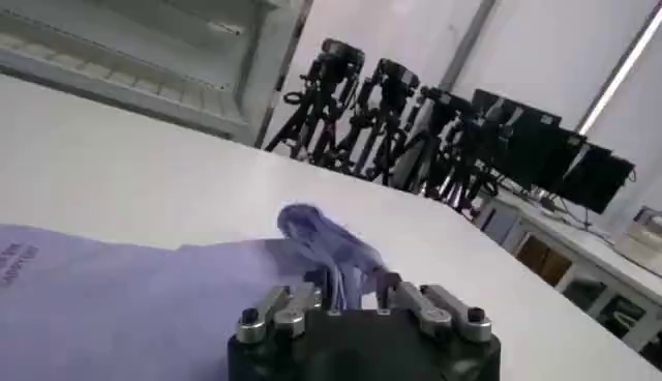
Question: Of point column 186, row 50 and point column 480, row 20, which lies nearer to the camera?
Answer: Point column 186, row 50.

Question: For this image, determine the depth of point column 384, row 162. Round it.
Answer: 147 cm.

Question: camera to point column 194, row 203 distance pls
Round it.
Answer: 36 cm.

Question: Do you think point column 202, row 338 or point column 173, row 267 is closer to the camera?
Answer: Point column 202, row 338.

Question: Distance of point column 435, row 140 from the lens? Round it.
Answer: 145 cm.

